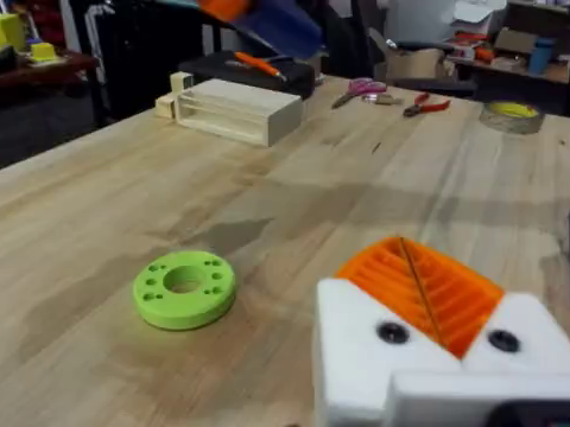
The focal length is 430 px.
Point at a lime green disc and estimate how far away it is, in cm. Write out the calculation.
Pixel: (185, 286)
Opposite edges: (133, 290), (235, 290)
Apparent span = 235 - 133 = 102 px
Physical span ≈ 8.7 cm
Depth = focal length × physical span / apparent span = 430 × 8.7 / 102 = 36.7 cm
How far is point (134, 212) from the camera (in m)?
0.511
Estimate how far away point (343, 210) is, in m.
0.532
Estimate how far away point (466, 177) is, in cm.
61.4
